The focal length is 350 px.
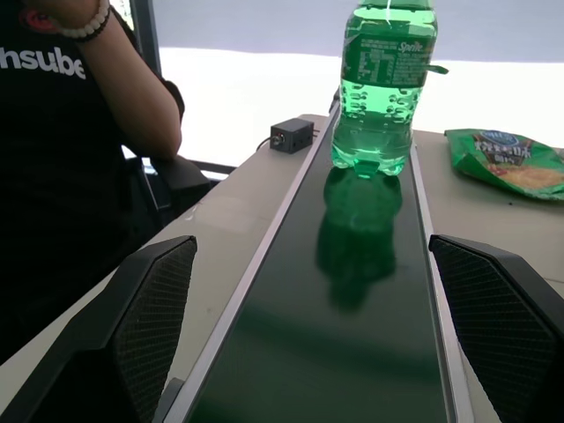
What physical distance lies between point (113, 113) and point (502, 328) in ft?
1.98

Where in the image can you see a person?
(70, 132)

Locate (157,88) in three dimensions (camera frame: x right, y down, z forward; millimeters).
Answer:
(-204, -203, 570)

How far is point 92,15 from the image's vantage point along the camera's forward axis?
1.443 ft

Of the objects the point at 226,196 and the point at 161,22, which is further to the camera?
the point at 161,22

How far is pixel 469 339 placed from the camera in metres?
0.08

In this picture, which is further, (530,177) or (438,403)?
(530,177)

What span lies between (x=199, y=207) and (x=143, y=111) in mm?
281

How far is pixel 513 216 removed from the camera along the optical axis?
35.8cm

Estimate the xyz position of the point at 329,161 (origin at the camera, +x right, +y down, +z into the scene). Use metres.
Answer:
(0.043, -0.046, 0.317)

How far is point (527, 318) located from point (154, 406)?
7.4cm

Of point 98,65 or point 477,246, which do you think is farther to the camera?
point 98,65

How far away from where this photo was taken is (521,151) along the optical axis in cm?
46.0

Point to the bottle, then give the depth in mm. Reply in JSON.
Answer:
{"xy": [379, 89], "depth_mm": 254}

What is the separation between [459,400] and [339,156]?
21.5 centimetres

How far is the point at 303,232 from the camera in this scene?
209 mm

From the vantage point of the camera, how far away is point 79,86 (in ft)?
1.63

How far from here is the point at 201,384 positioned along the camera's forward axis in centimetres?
12.4

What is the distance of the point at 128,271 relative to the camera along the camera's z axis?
0.07m

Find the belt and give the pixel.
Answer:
[352,300]
